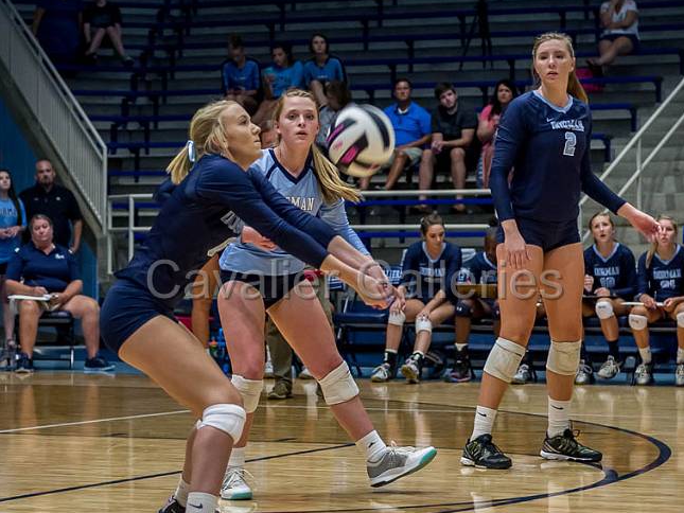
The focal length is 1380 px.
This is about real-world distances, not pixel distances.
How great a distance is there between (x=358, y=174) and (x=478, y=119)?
986 cm

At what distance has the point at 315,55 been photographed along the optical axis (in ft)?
55.9

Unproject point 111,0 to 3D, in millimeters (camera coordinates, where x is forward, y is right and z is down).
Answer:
(21000, -3482, -3875)

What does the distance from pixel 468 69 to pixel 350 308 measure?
5.40m

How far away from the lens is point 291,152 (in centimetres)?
597

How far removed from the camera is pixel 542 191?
6.67 metres

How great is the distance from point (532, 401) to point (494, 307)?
2284 mm

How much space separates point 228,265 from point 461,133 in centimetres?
990

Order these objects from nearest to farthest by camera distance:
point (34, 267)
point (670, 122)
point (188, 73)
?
point (34, 267) < point (670, 122) < point (188, 73)

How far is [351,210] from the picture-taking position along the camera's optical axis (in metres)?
15.6

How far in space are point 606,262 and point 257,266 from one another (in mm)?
7253

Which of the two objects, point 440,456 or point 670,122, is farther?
point 670,122

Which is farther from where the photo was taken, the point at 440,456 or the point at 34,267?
the point at 34,267

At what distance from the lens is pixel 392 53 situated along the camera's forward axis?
19033 millimetres

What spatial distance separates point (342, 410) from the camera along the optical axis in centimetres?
595

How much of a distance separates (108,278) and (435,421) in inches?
320

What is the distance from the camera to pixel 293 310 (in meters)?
5.86

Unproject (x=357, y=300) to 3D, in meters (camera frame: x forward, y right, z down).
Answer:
(14.29, 0.16, 0.46)

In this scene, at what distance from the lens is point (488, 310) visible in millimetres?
12887

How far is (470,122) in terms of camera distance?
51.4 ft

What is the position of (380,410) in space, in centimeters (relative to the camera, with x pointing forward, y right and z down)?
(974, 27, 109)

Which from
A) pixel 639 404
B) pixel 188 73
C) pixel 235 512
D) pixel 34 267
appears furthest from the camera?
pixel 188 73

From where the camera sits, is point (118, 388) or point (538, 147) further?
point (118, 388)
